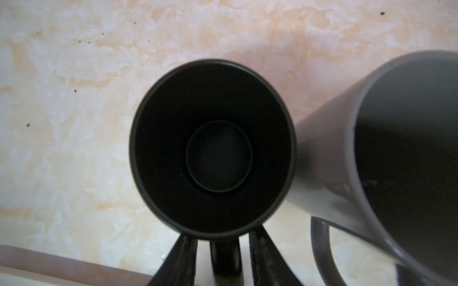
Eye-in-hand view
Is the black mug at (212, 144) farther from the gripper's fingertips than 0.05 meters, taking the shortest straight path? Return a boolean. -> True
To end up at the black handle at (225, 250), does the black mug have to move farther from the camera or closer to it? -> closer
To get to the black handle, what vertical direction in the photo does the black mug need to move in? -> down
